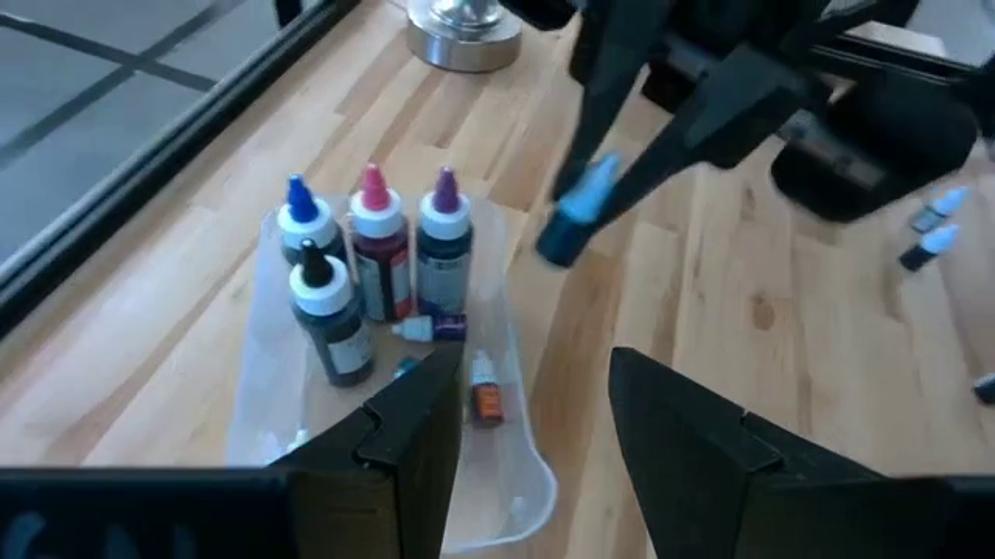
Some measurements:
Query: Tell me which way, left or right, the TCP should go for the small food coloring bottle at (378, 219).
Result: left
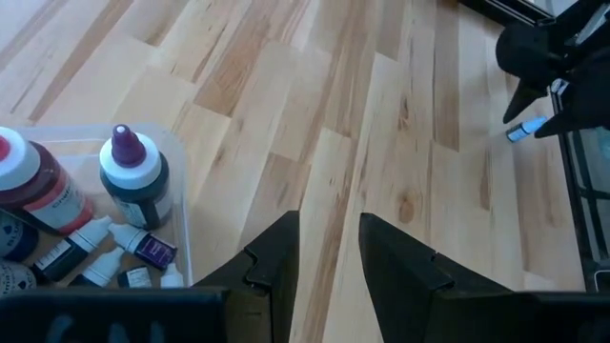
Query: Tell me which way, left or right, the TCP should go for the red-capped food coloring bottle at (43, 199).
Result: left
